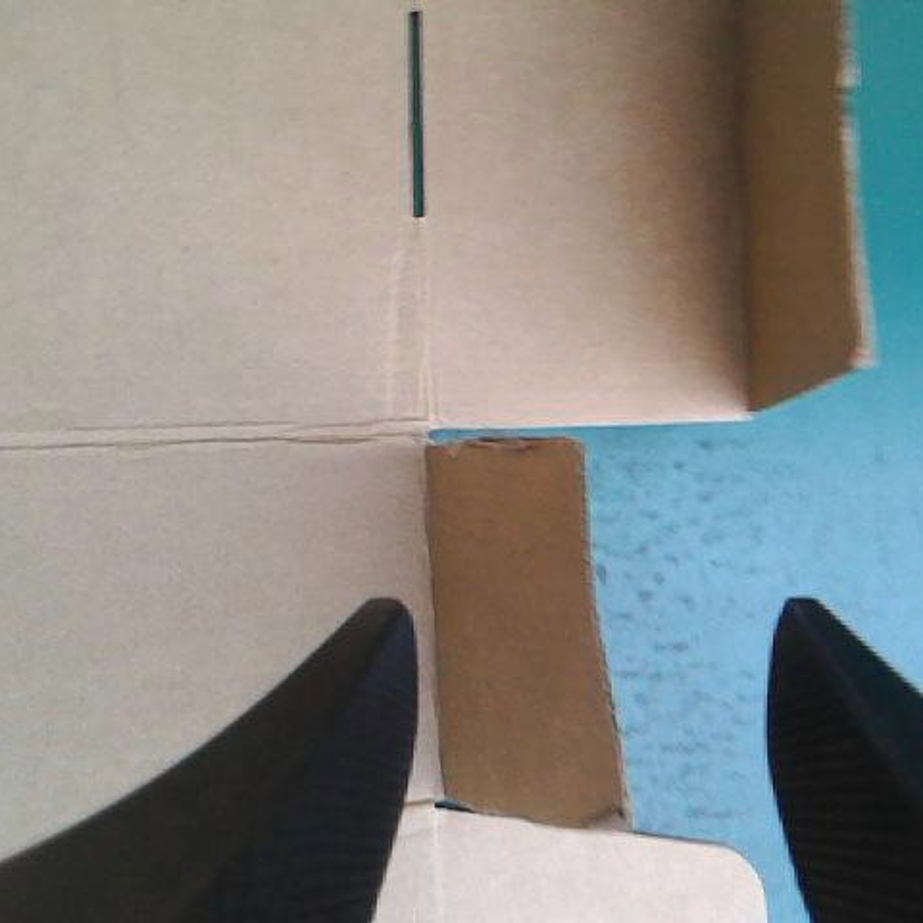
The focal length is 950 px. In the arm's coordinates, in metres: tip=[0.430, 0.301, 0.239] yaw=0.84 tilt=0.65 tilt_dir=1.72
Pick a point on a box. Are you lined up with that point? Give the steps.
Box: at (283, 239)
Spot straight below the gripper: (338, 590)
Offset right in the image ≈ -0.020 m
Offset up in the image ≈ 0.094 m
Image right, in the arm's axes = (cos(yaw), sin(yaw)) = (cos(0.84), sin(0.84)) = (0.667, 0.745)
Image up, in the arm's axes = (-sin(yaw), cos(yaw)) = (-0.745, 0.667)
Move = offset right × image right + offset up × image up = -0.020 × (0.667, 0.745) + 0.094 × (-0.745, 0.667) = (-0.083, 0.048) m
Target = tip + move = (0.430, 0.301) + (-0.083, 0.048) = (0.347, 0.349) m
Length of the move = √((-0.083)² + 0.048²) = 0.096 m
Lined up (within 0.02 m)? 0.096 ≥ 0.02, so no
